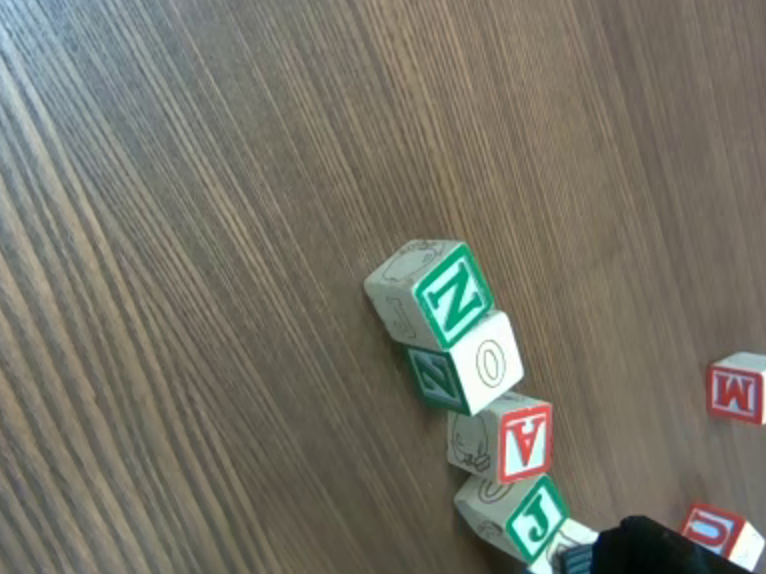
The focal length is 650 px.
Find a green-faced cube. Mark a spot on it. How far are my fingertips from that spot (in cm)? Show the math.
Where the fingertips would meet: at (292, 552), depth ≈ 9.5 cm
Green-faced cube: at (429, 293), depth ≈ 22.5 cm
Forward = object depth - fingertip depth = 22.5 - 9.5 = 13.0 cm
Right of the fingertips ≈ 4.6 cm
Down from the fingertips ≈ -4.4 cm
Distance = √(forward² + right² + down²) = √(13.0² + 4.6² + (-4.4)²) = 14.5 cm
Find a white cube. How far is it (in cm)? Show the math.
Location: (749, 379)
Edges: (747, 420), (753, 354)
Size in the image = √((753 - 747)² + (420 - 354)²) = 66 px
Actual size ≈ 3.7 cm
Distance from the camera = focal length · actual size / size in the image = 650 · 3.7 / 66 = 36.4 cm
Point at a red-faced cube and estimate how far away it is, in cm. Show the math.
Location: (501, 439)
Edges: (449, 438), (551, 438)
Size in the image = 551 - 449 = 102 px
Actual size ≈ 4.1 cm
Distance from the camera = focal length · actual size / size in the image = 650 · 4.1 / 102 = 26.1 cm
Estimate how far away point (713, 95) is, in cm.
33.9
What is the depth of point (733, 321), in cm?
37.5
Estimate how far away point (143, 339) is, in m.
0.210
